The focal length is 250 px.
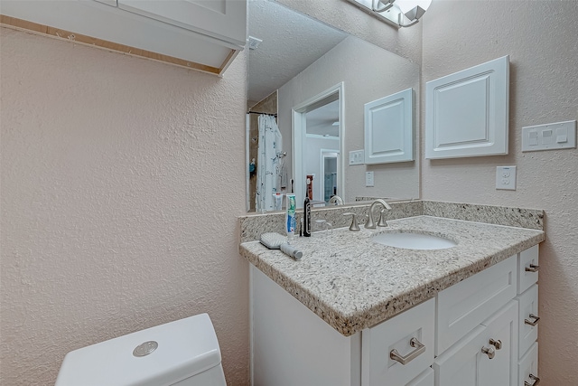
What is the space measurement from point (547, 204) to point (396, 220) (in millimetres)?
612

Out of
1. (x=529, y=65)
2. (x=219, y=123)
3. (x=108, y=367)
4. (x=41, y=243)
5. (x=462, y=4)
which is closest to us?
(x=108, y=367)

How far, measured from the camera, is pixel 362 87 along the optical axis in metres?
1.31

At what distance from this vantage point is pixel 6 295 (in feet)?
2.11

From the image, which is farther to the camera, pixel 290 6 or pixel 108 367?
pixel 290 6

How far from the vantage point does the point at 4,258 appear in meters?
0.64

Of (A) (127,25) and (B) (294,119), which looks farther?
(B) (294,119)

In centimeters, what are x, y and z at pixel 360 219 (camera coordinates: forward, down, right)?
(125, 13, 36)

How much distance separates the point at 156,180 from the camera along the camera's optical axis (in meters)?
0.81

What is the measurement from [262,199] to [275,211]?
80 mm

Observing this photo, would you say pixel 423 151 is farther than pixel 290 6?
Yes

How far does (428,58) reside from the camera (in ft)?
4.80

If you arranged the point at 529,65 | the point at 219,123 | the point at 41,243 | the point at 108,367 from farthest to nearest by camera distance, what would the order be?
the point at 529,65
the point at 219,123
the point at 41,243
the point at 108,367

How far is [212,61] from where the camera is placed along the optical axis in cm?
81

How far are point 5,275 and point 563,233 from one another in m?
1.91

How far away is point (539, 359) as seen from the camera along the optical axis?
3.60 ft

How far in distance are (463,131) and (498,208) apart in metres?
0.42

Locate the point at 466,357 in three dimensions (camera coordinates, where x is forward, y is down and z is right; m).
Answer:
(0.71, 0.48, 0.51)

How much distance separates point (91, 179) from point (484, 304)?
126 cm

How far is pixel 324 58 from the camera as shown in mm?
1178

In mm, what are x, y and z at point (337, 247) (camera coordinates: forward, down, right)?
(876, 193, 172)

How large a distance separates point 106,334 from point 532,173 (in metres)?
1.75

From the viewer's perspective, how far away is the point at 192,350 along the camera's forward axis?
62cm
